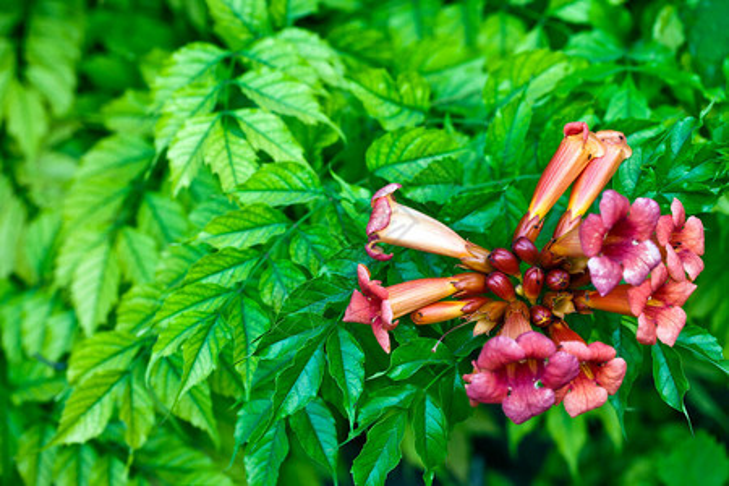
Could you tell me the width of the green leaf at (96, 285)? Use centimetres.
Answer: 2.7 cm.
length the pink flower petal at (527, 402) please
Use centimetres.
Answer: 2.1 cm.
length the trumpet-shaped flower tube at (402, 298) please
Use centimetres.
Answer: 6.2 cm.
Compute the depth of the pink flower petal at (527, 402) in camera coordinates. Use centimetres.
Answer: 34.8 cm.
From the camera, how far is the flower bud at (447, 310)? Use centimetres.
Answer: 38.6 cm.
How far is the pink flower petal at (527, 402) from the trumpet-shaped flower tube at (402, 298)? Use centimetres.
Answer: 6.9 cm.
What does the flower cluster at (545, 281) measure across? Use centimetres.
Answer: 15.5 cm.
